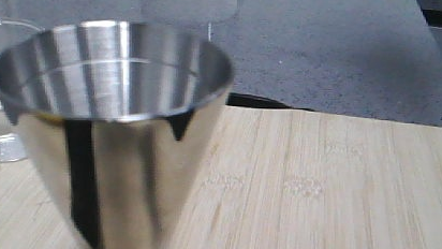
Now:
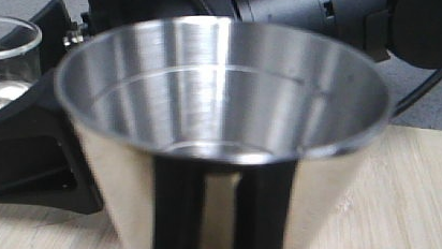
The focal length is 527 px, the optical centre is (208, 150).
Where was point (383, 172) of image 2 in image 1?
[356, 161]
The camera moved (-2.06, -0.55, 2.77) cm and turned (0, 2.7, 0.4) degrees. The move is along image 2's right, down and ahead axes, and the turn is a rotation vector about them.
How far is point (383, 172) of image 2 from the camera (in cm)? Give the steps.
Match in image 1: (356, 161)
Lens distortion: small
With the camera's turn undone = (356, 161) rotated by (0, -2.7, -0.4) degrees = (330, 160)
Disparity in x = 330 - 383 = -53 px
Pixels from centre = 330 - 208 = 122 px
Depth = (focal length * move right - pixels from centre * move ahead) / disparity = (527 * (-2.06) - 122 * 2.77) / (-53) = (-1085.62 - 337.94) / (-53) = -1423.56 / (-53) = 26.9 cm
